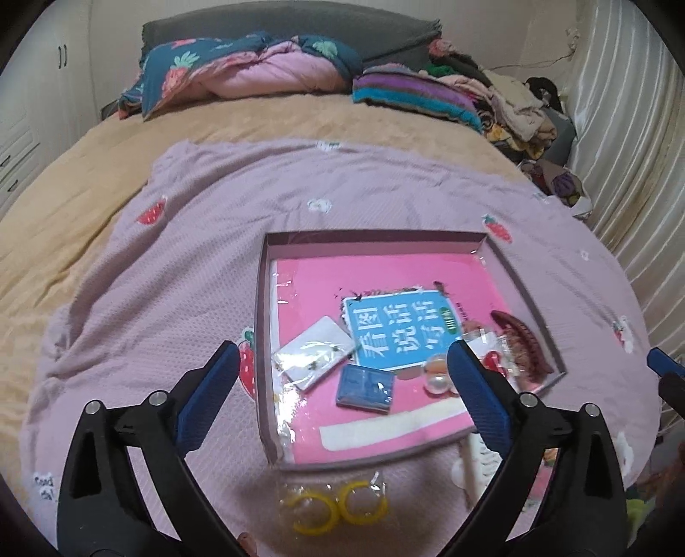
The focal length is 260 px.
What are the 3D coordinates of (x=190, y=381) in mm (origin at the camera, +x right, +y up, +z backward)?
(-53, -38, -76)

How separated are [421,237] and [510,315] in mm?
149

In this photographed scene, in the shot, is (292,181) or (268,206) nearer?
(268,206)

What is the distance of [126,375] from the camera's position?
0.175 meters

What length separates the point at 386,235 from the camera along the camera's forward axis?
309 millimetres

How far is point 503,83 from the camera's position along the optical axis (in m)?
1.210

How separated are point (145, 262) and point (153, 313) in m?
0.074

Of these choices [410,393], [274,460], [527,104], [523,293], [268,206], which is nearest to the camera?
[274,460]

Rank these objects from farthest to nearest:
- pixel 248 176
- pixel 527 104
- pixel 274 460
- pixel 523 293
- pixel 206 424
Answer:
pixel 527 104
pixel 248 176
pixel 523 293
pixel 274 460
pixel 206 424

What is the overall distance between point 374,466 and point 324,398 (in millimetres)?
72

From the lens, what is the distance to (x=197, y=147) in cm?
43.7

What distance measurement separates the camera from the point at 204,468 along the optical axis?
0.142m

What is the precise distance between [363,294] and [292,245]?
0.095 metres

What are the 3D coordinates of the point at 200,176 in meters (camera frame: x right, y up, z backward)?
(-0.228, 0.156, -0.361)

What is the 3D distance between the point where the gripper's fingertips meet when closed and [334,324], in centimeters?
10.8

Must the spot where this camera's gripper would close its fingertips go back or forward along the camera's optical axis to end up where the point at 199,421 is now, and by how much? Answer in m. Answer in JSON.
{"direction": "back", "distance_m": 0.062}

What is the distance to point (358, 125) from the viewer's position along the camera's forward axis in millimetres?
684

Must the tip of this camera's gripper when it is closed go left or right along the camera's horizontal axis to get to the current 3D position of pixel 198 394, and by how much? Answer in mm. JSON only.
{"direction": "left", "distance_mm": 48}

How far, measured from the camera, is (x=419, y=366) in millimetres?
231

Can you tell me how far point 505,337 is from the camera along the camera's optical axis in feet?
0.756

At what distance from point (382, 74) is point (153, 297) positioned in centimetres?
114.2

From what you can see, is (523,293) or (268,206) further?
(268,206)

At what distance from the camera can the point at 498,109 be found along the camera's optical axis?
3.917 feet

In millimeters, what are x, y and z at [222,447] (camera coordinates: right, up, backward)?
(-94, -137, -159)

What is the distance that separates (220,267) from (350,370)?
17.4cm

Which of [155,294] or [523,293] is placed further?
[523,293]

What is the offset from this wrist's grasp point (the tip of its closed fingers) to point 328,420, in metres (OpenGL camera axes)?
(-0.010, -0.084, -0.059)
